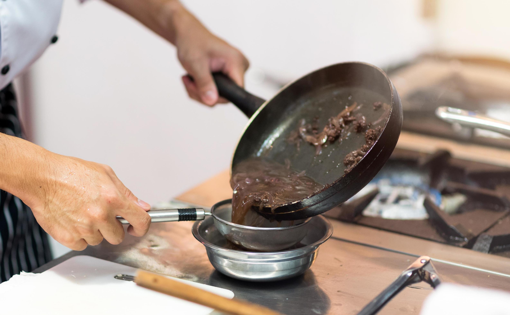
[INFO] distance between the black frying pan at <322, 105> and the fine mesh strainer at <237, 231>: 24.0 cm
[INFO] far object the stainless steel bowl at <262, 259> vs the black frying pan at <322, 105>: the black frying pan
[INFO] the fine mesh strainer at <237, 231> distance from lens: 82.1 cm
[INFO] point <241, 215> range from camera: 83.0 cm
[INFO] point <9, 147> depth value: 79.7 cm
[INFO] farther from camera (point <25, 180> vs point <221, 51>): point <221, 51>
